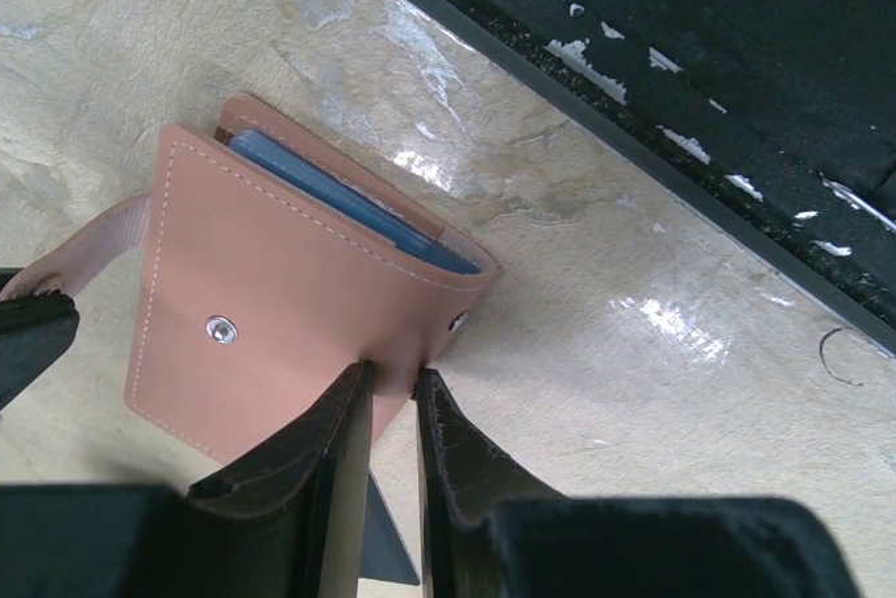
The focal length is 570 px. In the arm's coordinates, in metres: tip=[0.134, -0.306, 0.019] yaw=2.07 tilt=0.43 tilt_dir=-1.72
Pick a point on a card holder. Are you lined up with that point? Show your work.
Card holder: at (279, 295)
Spot straight below the gripper: (394, 379)
Offset right in the image ~ -0.029 m
Offset up in the image ~ 0.023 m
Image right, in the arm's axes = (cos(yaw), sin(yaw)) = (cos(2.07), sin(2.07)) = (-0.479, 0.878)
Image up, in the arm's axes = (-sin(yaw), cos(yaw)) = (-0.878, -0.479)
Move = offset right * image right + offset up * image up = -0.029 * (-0.479, 0.878) + 0.023 * (-0.878, -0.479) = (-0.006, -0.036) m
New position = tip + move = (0.134, -0.306) + (-0.006, -0.036) = (0.128, -0.342) m
Distance to move = sqrt((-0.006)**2 + (-0.036)**2) = 0.036 m
Lined up (within 0.02 m)? 0.036 >= 0.02, so no
